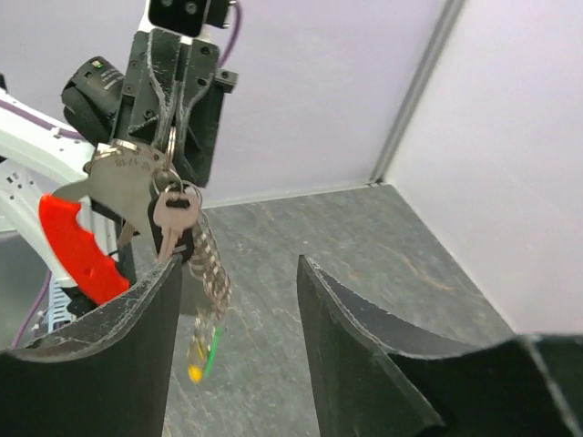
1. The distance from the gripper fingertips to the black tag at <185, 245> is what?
86 millimetres
